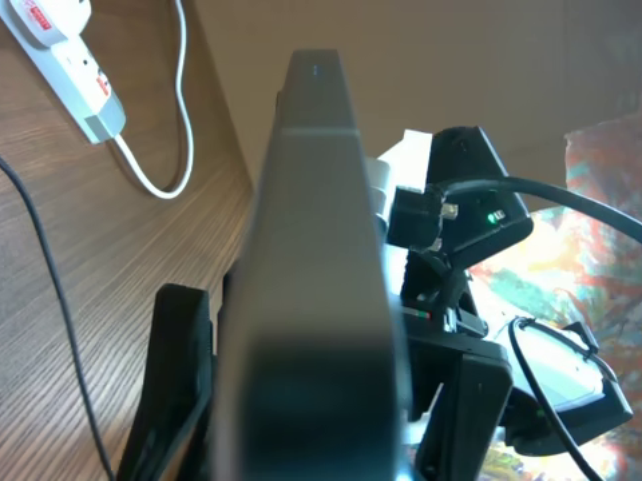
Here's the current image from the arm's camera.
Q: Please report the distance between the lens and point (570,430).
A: 0.387 m.
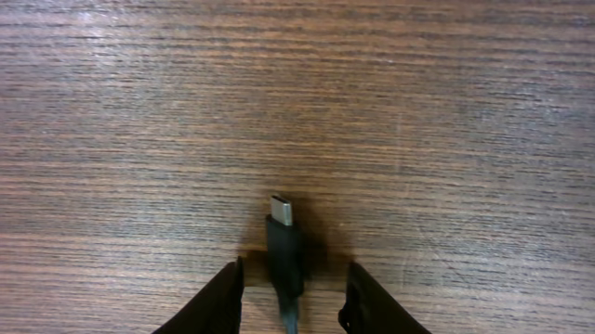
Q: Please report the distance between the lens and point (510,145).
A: 0.080 m.
